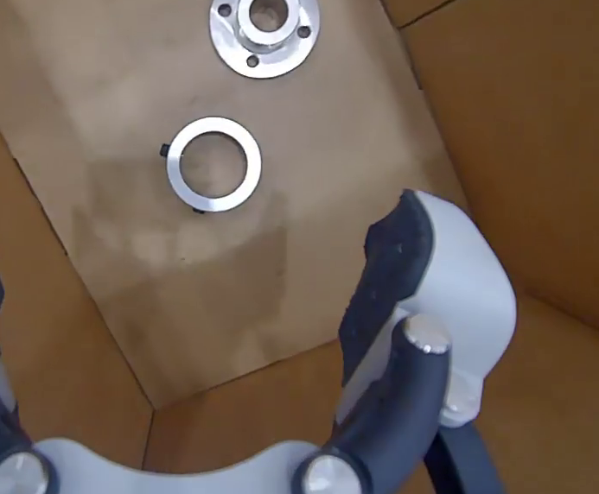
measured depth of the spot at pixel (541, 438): 17 cm
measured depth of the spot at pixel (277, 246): 24 cm
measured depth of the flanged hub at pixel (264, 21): 21 cm
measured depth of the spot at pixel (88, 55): 19 cm
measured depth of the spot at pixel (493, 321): 9 cm
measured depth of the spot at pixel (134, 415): 23 cm
